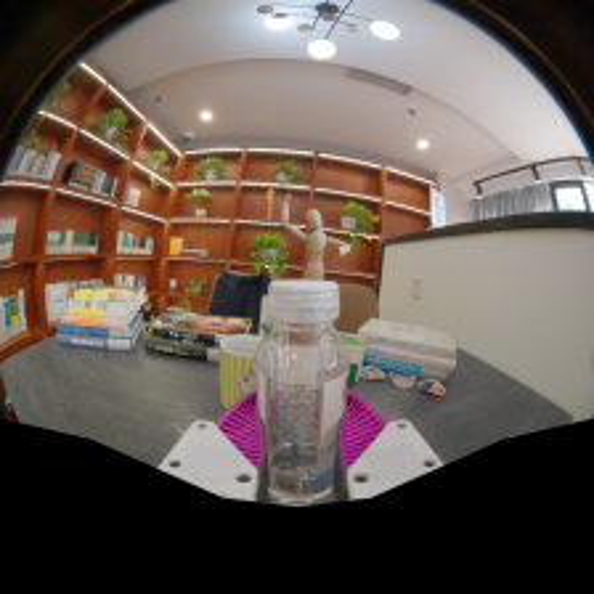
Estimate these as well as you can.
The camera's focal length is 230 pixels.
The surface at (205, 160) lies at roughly 2.11 m from the camera.
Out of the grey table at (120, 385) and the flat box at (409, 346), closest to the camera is the grey table.
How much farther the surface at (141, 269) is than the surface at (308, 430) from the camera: 2.07 m.
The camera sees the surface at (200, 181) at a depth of 2.18 m.
